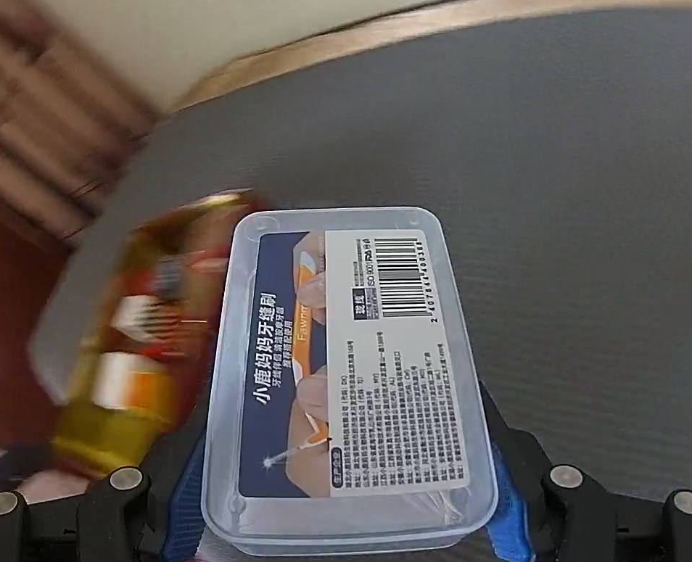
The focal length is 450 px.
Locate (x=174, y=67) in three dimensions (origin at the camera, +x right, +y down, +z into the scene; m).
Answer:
(-0.317, -0.394, 0.716)

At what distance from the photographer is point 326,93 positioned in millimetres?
429

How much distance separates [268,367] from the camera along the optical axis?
9.6cm

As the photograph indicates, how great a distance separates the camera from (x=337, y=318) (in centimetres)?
10.3

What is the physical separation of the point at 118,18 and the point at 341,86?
521 millimetres

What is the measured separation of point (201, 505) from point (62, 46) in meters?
1.023

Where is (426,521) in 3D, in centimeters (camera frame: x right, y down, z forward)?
(1.5, 4.6, 7.5)

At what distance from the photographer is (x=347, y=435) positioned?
0.282 ft

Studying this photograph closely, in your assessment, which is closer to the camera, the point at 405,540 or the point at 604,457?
the point at 405,540

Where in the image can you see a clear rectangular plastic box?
[348,377]

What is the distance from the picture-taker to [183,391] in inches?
10.62

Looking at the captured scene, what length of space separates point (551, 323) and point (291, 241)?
0.474 feet

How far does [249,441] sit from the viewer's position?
86 mm

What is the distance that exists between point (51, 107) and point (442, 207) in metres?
0.902

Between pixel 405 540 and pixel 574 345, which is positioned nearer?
pixel 405 540

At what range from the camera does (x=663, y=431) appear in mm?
146

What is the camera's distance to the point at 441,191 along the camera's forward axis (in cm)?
28.0

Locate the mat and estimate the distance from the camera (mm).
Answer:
[674, 252], 177 mm

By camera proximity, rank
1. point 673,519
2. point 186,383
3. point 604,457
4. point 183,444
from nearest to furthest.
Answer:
1. point 673,519
2. point 183,444
3. point 604,457
4. point 186,383
